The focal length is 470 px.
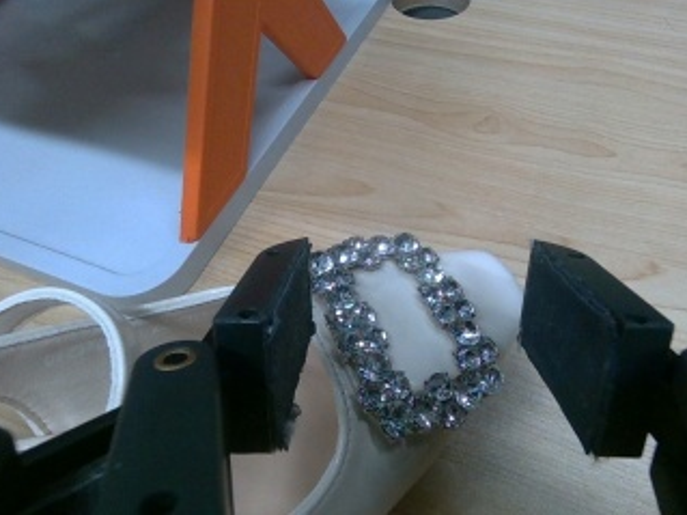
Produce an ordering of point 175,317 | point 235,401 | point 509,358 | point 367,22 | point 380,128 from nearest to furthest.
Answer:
point 235,401, point 175,317, point 509,358, point 380,128, point 367,22

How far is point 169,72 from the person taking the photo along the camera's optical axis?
0.250 meters

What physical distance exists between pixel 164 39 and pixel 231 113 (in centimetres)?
13.0

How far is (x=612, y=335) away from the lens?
6.7 cm

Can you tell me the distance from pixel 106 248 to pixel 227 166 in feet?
0.187

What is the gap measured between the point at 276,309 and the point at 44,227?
0.165m

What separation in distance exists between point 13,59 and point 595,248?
1.037 feet

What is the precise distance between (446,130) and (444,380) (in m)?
0.142

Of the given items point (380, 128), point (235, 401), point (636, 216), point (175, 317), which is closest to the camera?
point (235, 401)

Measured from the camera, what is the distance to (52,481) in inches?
2.53

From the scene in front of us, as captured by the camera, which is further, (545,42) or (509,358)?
(545,42)

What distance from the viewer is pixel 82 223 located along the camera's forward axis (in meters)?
0.196

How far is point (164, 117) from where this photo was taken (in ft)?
0.752

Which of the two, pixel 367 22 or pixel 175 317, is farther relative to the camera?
pixel 367 22

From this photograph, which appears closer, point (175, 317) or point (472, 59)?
point (175, 317)

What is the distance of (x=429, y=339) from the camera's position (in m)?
0.121

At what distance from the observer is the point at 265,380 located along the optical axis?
73 mm

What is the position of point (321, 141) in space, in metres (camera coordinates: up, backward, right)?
(0.055, -0.224, -0.010)

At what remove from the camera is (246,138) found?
190mm

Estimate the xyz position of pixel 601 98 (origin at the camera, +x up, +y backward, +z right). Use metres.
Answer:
(0.080, -0.225, 0.129)

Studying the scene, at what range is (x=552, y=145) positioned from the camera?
0.210 m

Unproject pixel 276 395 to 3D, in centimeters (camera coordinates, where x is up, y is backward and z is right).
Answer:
(-2.2, -7.6, -1.1)

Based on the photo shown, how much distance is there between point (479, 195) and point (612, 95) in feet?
0.323
